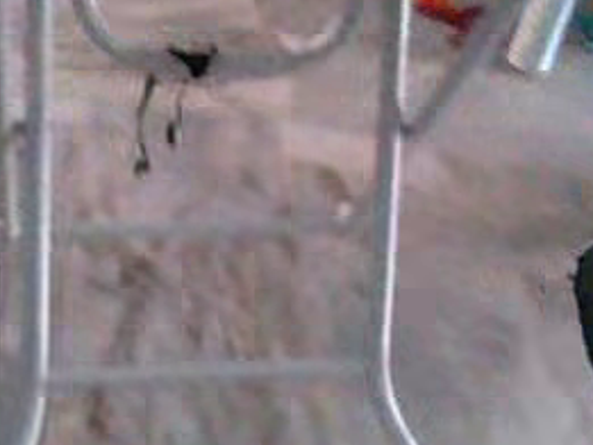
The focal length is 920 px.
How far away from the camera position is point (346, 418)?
3.481 feet

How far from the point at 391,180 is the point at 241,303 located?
0.351 meters

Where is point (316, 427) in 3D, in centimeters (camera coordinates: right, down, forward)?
(2.1, 23.0, 104.2)

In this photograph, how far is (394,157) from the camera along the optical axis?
886mm

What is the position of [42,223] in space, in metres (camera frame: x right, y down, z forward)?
(-0.229, 0.001, 0.815)

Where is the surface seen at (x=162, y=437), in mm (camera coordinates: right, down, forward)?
(-146, 233, 998)

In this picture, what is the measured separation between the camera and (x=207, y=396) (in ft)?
3.442

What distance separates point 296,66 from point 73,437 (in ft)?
1.507

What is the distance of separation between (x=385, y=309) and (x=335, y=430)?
7.86 inches

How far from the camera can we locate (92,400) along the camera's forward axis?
3.340 feet

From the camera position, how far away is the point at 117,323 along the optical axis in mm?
1109

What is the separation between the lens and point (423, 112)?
878 mm

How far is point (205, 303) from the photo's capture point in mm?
1159

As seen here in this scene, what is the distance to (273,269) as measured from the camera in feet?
4.027

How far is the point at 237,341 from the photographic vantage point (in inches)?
44.00
